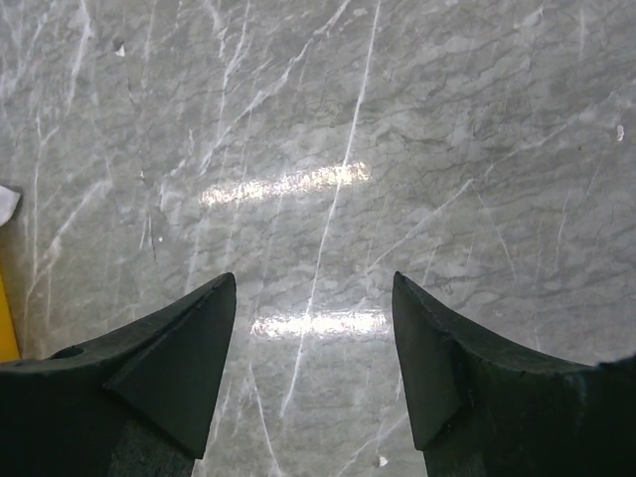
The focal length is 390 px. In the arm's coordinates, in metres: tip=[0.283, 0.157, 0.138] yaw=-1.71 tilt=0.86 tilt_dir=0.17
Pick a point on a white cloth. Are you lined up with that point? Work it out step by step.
White cloth: at (10, 198)
Spot straight below the gripper: (381, 250)
Gap right in the image ~ -0.350 m
Gap up in the image ~ 0.039 m
Image right, in the arm's axes = (cos(yaw), sin(yaw)) = (cos(-1.71), sin(-1.71)) = (-0.139, -0.990)
Image up, in the arm's axes = (-sin(yaw), cos(yaw)) = (0.990, -0.139)
Move = gap right * image right + gap up * image up = -0.350 * (-0.139, -0.990) + 0.039 * (0.990, -0.139) = (0.087, 0.341) m
Target = tip + move = (0.283, 0.157) + (0.087, 0.341) = (0.370, 0.498) m
Length of the move = sqrt(0.087**2 + 0.341**2) = 0.352 m
Lined up (within 0.02 m)? 0.352 >= 0.02, so no
